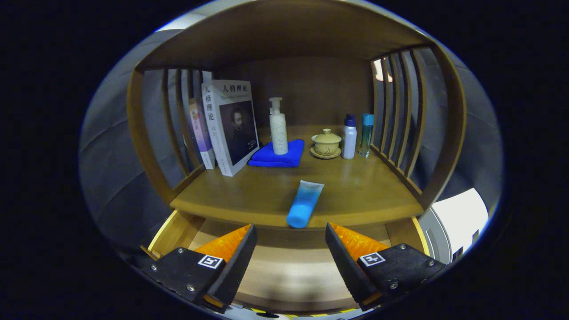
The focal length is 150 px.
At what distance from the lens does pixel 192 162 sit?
33.6 cm

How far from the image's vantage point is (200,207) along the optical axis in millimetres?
237

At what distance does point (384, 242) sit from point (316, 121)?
45.3 cm

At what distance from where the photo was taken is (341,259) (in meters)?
0.082

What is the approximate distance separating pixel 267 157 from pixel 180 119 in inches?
10.32

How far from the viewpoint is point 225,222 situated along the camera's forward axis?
8.49 inches

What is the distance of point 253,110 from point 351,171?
337mm

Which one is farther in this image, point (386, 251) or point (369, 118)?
point (369, 118)

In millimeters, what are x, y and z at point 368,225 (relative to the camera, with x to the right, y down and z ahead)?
(124, 105, 183)

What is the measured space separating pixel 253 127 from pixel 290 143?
0.439ft

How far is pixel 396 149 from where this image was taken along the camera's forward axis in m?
0.294

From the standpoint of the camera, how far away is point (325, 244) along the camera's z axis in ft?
0.885

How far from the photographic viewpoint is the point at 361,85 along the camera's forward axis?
36.0 centimetres

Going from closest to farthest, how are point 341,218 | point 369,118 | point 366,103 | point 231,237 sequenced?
point 231,237, point 341,218, point 369,118, point 366,103

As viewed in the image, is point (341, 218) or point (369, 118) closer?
point (341, 218)

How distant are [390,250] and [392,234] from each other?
266 millimetres

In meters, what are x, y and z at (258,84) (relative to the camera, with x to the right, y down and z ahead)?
(-0.099, -0.311, 0.407)

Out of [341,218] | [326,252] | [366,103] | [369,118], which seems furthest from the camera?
[366,103]

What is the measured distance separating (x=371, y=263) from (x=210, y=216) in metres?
0.252

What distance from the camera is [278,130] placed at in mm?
377

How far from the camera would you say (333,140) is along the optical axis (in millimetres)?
357

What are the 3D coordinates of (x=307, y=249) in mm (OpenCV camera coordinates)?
(41, 205, 261)

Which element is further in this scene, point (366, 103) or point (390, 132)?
point (366, 103)
